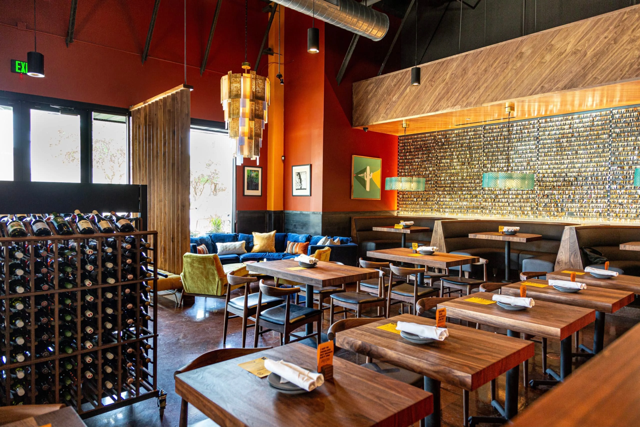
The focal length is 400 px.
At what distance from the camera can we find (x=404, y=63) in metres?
9.62

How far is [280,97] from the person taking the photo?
938 centimetres

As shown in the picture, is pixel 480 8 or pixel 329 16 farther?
pixel 480 8

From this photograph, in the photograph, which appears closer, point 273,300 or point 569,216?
point 273,300

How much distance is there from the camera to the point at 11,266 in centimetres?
224

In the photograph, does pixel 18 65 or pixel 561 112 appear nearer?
pixel 18 65

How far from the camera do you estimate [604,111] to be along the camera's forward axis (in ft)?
22.8

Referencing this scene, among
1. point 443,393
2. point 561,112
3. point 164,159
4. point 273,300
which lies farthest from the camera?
point 561,112

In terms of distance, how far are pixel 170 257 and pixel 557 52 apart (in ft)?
20.9

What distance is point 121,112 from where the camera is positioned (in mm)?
7129

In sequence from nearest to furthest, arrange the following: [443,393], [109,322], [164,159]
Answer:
[109,322] → [443,393] → [164,159]

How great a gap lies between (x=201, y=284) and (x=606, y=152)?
703 cm

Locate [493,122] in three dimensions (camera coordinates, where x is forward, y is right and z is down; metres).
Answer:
(8.28, 3.57, -1.87)

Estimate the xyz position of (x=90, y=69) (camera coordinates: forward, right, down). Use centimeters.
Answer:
(681, -389, -243)

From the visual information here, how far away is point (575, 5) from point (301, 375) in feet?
27.1

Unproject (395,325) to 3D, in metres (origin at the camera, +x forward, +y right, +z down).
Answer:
(2.17, 0.41, 0.60)

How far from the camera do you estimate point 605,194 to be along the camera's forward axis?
7.01 m

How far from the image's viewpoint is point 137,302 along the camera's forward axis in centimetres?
264

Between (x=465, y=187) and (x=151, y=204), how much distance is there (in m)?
6.42

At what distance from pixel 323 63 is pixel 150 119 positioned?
3812mm

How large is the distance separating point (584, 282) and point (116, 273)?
3566 millimetres

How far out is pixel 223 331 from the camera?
4.11m

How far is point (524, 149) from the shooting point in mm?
8023
